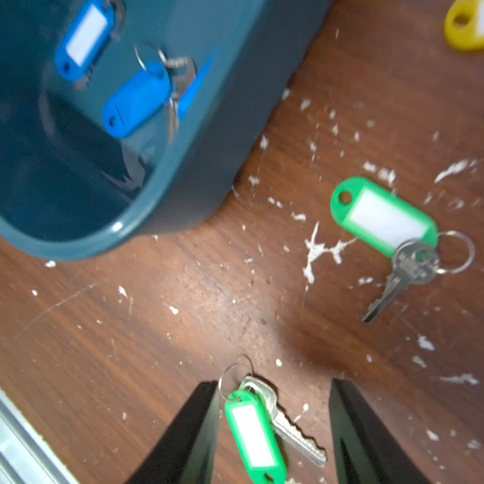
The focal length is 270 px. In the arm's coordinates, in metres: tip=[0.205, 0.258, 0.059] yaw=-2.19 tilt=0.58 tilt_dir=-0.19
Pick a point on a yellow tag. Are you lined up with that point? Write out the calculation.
Yellow tag: at (482, 24)
Going straight down, the gripper lands at: (296, 360)
Error right in the image ~ 0.077 m
Error up in the image ~ 0.136 m
Image right, in the arm's axes = (cos(yaw), sin(yaw)) = (cos(-2.19), sin(-2.19)) = (-0.580, -0.814)
Image up, in the arm's axes = (-sin(yaw), cos(yaw)) = (0.814, -0.580)
Move = error right * image right + error up * image up = 0.077 * (-0.580, -0.814) + 0.136 * (0.814, -0.580) = (0.066, -0.142) m
Goal = tip + move = (0.205, 0.258) + (0.066, -0.142) = (0.271, 0.116) m
Distance to move = sqrt(0.066**2 + (-0.142)**2) = 0.157 m
Lined up (within 0.02 m)? 0.157 >= 0.02, so no
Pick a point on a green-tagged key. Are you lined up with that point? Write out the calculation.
Green-tagged key: at (246, 412)
Going straight down, the gripper lands at: (296, 360)
Error right in the image ~ -0.025 m
Error up in the image ~ -0.025 m
Image right, in the arm's axes = (cos(yaw), sin(yaw)) = (cos(-2.19), sin(-2.19)) = (-0.580, -0.814)
Image up, in the arm's axes = (-sin(yaw), cos(yaw)) = (0.814, -0.580)
Move = error right * image right + error up * image up = -0.025 * (-0.580, -0.814) + (-0.025) * (0.814, -0.580) = (-0.006, 0.035) m
Goal = tip + move = (0.205, 0.258) + (-0.006, 0.035) = (0.199, 0.293) m
Distance to move = sqrt((-0.006)**2 + 0.035**2) = 0.036 m
Lined up (within 0.02 m)? 0.036 >= 0.02, so no
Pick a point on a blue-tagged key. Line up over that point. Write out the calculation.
Blue-tagged key: at (141, 96)
Going straight down, the gripper lands at: (296, 360)
Error right in the image ~ -0.085 m
Error up in the image ~ 0.130 m
Image right, in the arm's axes = (cos(yaw), sin(yaw)) = (cos(-2.19), sin(-2.19)) = (-0.580, -0.814)
Image up, in the arm's axes = (-sin(yaw), cos(yaw)) = (0.814, -0.580)
Move = error right * image right + error up * image up = -0.085 * (-0.580, -0.814) + 0.130 * (0.814, -0.580) = (0.155, -0.006) m
Goal = tip + move = (0.205, 0.258) + (0.155, -0.006) = (0.360, 0.252) m
Distance to move = sqrt(0.155**2 + (-0.006)**2) = 0.155 m
Lined up to begin with (within 0.02 m)? 0.155 >= 0.02, so no
